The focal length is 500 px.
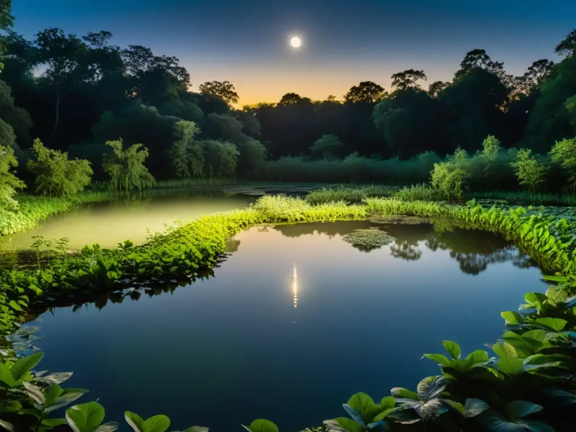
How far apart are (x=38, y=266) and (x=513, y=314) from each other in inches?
281

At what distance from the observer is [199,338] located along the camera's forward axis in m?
5.29

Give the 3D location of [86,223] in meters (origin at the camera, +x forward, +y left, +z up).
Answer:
(13.70, 5.50, -0.19)

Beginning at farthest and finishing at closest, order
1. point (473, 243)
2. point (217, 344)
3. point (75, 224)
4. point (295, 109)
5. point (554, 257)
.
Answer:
point (295, 109) → point (75, 224) → point (473, 243) → point (554, 257) → point (217, 344)

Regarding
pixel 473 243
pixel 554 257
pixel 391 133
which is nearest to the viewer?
pixel 554 257

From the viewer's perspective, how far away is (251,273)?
8.18m

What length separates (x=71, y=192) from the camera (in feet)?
61.8

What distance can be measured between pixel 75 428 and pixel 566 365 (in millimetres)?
2443

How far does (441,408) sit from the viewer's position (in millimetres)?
2213

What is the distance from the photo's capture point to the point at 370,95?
49.1 metres

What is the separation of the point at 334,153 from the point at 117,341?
38161 mm

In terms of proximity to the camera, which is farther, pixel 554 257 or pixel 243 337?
pixel 554 257

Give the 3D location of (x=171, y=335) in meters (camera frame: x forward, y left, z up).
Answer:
(5.39, 1.25, -1.28)

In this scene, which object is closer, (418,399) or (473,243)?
(418,399)

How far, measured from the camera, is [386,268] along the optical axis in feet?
27.8

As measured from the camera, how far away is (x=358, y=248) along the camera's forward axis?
1015 centimetres

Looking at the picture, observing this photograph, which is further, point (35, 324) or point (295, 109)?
point (295, 109)

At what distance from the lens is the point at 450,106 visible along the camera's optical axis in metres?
37.5

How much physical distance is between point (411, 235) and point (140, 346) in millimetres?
7998

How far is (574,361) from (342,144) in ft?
133

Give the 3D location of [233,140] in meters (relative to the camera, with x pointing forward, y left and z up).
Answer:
(35.47, 3.83, 5.30)

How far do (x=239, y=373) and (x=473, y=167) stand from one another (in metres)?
18.1

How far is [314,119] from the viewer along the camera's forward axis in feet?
153
